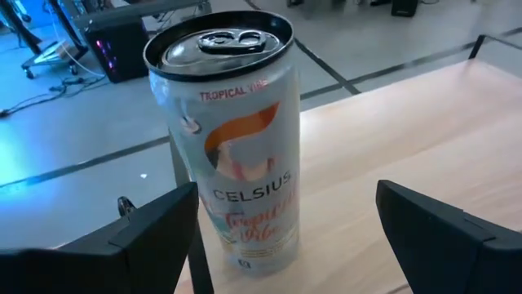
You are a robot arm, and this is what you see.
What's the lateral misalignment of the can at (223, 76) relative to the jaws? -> 24 mm left
